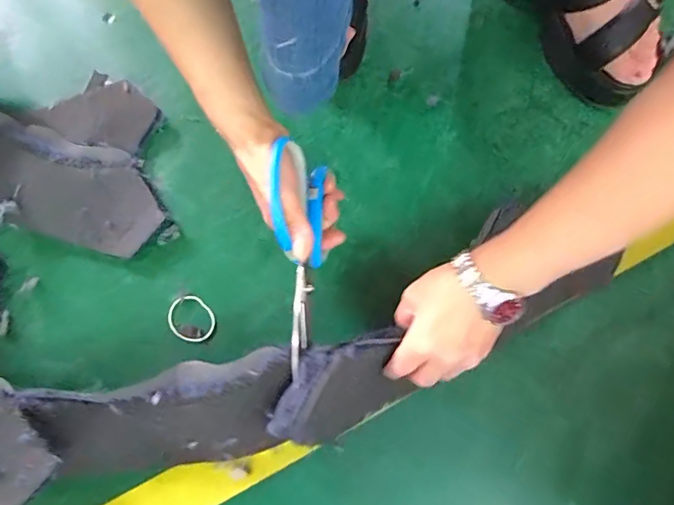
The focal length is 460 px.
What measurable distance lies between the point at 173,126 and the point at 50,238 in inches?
6.49

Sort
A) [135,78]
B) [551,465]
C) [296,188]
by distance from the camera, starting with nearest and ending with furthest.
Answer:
[296,188] < [551,465] < [135,78]

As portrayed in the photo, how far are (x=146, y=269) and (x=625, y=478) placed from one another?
0.490 m

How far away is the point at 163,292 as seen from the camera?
0.447m

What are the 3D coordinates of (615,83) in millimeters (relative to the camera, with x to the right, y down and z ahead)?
(273, -166, 463)

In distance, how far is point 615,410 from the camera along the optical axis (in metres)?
0.442

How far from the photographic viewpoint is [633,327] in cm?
45.9

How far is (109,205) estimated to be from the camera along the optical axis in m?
0.446

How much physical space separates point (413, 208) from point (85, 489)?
408 millimetres

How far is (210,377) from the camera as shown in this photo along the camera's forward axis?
376 mm

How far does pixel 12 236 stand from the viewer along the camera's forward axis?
0.436 meters

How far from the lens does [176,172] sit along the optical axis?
467 mm

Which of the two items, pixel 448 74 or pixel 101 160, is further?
pixel 448 74

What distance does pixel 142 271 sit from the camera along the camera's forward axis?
0.449 m

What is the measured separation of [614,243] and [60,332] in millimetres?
472

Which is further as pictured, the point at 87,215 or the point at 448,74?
the point at 448,74

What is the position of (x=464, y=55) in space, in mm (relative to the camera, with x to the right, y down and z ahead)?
(139, -216, 508)

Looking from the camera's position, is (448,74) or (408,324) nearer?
(408,324)

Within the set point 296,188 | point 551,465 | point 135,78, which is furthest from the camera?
point 135,78

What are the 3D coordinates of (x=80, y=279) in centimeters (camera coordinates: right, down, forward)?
(-25.3, 2.7, 44.2)

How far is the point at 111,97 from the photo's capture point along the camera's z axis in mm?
470

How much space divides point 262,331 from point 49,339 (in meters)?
0.208

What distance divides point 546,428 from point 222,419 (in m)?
0.300
